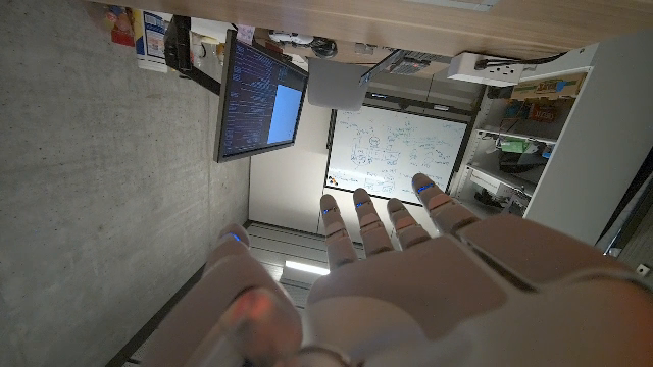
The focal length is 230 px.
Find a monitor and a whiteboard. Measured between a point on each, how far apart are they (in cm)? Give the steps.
Monitor: pixel (255, 97), depth ≈ 84.5 cm
Whiteboard: pixel (397, 154), depth ≈ 212.3 cm
Difference in the image plane ≈ 92.4 cm
Depth difference = 212.3 - 84.5 = 127.8 cm
Distance = √(difference in the image plane² + depth difference²) = √(92.4² + 127.8²) = 157.7 cm
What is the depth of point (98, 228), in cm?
107.1
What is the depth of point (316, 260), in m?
2.341
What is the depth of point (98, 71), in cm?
95.2
